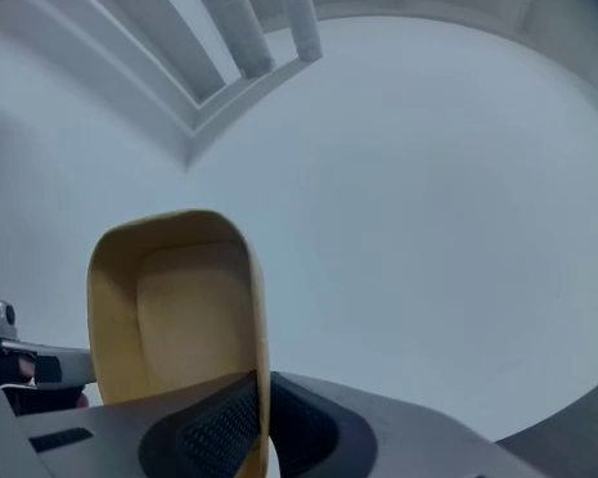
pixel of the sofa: can't see any sofa
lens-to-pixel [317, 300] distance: 42.5 cm
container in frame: yes
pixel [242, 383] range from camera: 7.1 cm
